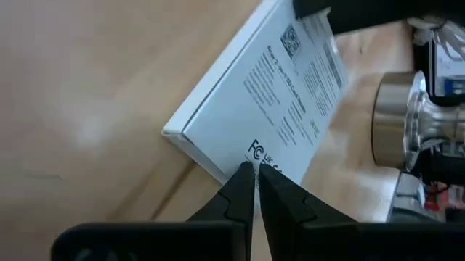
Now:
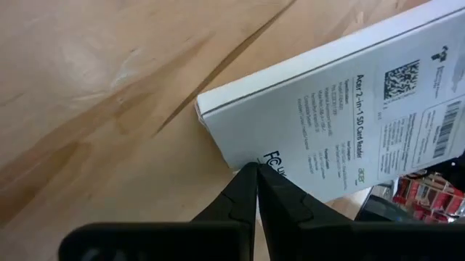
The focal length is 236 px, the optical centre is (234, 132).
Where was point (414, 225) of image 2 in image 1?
on the gripper
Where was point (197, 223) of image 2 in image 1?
on the gripper
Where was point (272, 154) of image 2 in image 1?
moved
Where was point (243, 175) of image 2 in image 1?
on the gripper
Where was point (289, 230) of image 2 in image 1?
on the gripper
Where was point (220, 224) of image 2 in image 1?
on the gripper
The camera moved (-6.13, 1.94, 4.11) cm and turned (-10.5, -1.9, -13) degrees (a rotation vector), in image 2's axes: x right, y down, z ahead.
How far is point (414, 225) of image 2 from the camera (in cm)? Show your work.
Same point in image 1: it moves with the camera, so can't triangulate
Estimated depth ≈ 3.5 cm
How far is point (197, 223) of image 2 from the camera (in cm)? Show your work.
Same point in image 1: it moves with the camera, so can't triangulate
Estimated depth ≈ 3.5 cm
